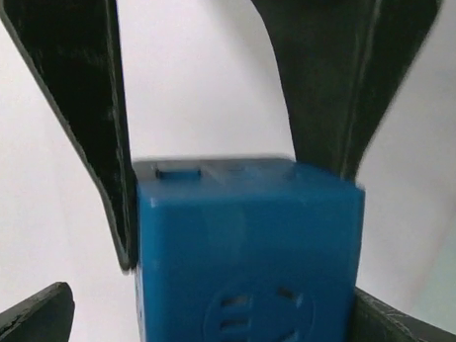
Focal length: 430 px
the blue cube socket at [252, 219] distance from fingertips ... 5.2 cm.
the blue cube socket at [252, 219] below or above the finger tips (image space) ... Above.
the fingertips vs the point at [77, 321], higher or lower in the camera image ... Higher.
